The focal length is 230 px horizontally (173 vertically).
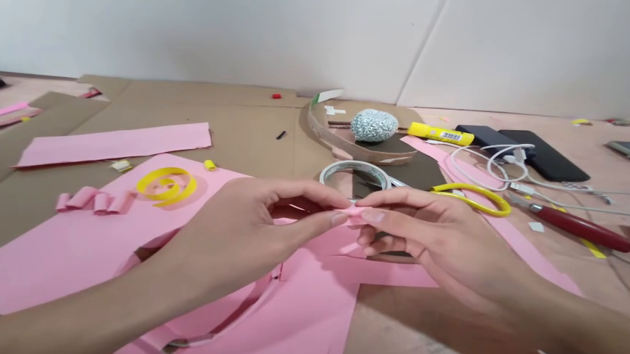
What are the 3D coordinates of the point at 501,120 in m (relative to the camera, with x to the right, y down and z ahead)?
(0.450, -0.183, 0.523)

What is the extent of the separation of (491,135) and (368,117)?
25.4 centimetres

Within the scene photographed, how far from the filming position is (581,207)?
1.054 ft

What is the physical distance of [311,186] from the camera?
168mm

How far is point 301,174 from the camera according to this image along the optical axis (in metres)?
0.322

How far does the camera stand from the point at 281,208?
0.692 ft

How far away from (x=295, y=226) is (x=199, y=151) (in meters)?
0.246

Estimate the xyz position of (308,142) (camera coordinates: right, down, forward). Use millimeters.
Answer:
(-9, -72, 365)

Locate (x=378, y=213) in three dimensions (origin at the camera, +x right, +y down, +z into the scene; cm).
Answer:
(5.2, 3.9, 18.2)

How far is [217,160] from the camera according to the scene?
1.054 ft

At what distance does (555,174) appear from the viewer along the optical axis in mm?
362

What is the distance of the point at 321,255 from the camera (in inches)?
9.03

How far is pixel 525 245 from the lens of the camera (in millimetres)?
259

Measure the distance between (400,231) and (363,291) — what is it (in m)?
0.097

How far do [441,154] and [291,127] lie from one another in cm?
26.6

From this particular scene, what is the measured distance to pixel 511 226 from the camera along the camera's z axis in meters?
0.279
